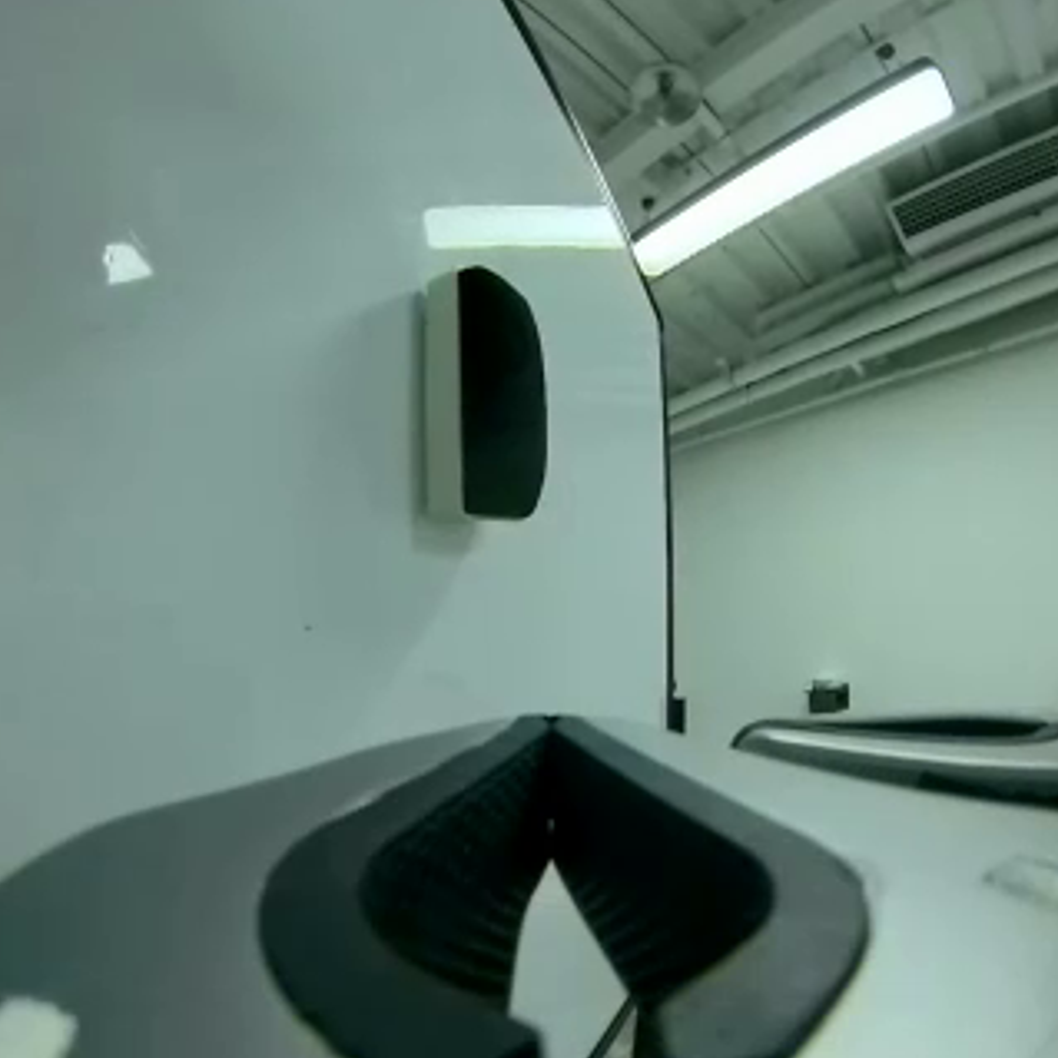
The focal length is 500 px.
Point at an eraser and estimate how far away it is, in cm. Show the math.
Location: (492, 396)
Endpoints: (482, 270), (482, 519)
Size in pixels = 519 - 270 = 249 px
Real size ~ 11.2 cm
Distance = focal length * real size / size in pixels = 500 * 11.2 / 249 = 22.5 cm
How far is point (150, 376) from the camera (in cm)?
10.2
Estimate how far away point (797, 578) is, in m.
1.98
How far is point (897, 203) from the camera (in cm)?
132.3
